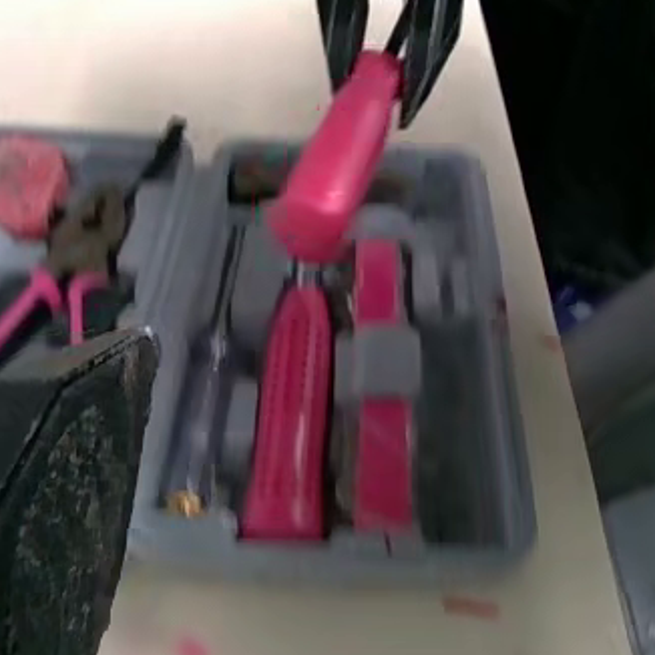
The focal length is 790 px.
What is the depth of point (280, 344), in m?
0.265
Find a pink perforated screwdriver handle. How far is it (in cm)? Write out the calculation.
Position in the image: (326, 185)
Opposite edges: (307, 140), (373, 171)
Apparent size = sqrt((373 - 307)**2 + (171 - 140)**2) = 73 px
Physical size ~ 1.9 cm
Distance from the camera = focal length * physical size / apparent size = 790 * 1.9 / 73 = 20.6 cm
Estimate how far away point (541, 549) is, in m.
0.228
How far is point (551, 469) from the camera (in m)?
0.251
